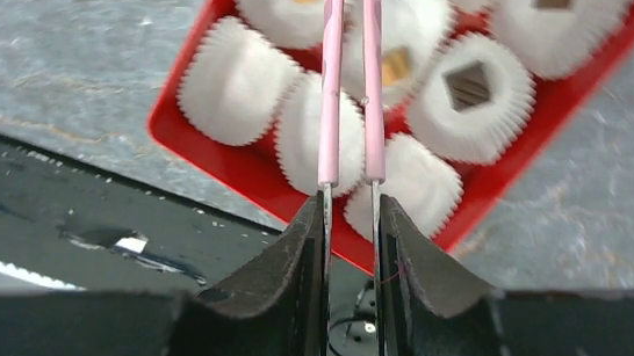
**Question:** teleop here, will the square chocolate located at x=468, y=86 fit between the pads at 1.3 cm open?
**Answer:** no

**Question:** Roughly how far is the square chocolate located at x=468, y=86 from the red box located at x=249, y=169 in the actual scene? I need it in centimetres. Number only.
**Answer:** 15.6

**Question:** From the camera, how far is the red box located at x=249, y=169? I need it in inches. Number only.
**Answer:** 12.1

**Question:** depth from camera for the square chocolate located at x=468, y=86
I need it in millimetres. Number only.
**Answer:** 296

